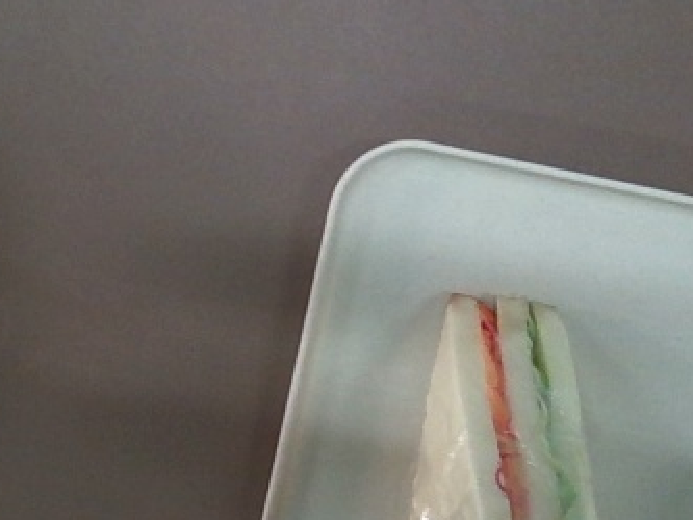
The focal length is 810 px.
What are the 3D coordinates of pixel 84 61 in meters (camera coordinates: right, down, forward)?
(-0.117, -0.089, 0.348)

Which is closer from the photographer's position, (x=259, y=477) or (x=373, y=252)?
(x=373, y=252)

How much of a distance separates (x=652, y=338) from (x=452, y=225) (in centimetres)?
9.6

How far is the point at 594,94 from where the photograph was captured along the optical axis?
13.50 inches

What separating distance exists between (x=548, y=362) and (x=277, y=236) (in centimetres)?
12.5

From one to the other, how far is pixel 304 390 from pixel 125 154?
0.133 m

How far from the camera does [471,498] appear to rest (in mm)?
297

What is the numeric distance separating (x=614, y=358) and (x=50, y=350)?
0.836 feet

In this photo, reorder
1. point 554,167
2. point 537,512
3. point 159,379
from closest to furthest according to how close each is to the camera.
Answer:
point 537,512, point 554,167, point 159,379

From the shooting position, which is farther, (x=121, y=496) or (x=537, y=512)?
(x=121, y=496)

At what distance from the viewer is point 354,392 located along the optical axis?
36.6cm

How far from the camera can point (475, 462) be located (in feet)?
0.986

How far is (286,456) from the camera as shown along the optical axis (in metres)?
0.369

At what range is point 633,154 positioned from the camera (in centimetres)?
34.6

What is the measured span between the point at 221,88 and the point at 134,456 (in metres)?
0.179

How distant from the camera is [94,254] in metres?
0.363

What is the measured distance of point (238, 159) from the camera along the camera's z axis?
35.3 cm

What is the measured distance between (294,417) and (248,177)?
0.110 m

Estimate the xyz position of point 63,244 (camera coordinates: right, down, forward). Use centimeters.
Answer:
(-13.2, -0.7, 36.3)

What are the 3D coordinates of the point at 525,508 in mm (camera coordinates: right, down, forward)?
(61, 87, 289)

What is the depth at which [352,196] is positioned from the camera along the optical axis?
1.149 feet

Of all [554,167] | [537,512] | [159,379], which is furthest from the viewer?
[159,379]
